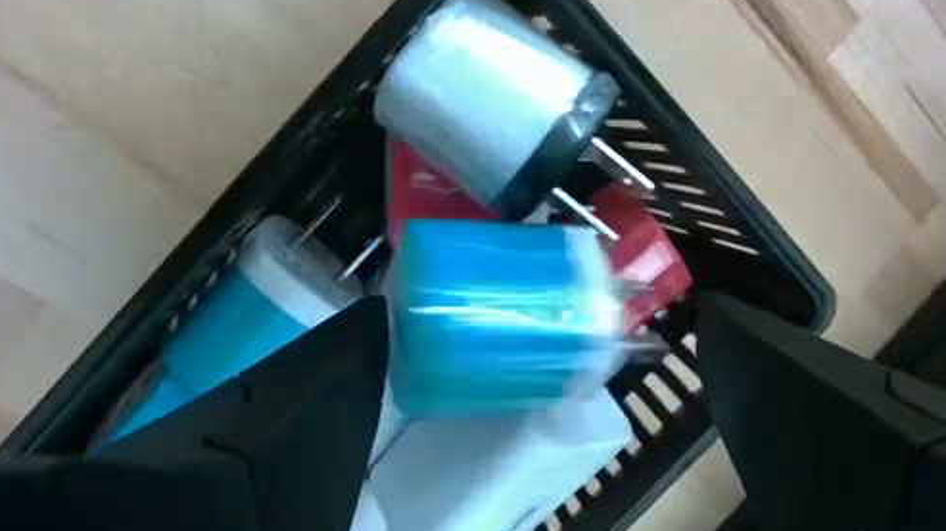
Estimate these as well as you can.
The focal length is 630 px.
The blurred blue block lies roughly 0.5 inches from the fingertips.
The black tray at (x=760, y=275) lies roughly 2.3 inches from the fingertips.
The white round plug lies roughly 1.7 inches from the fingertips.
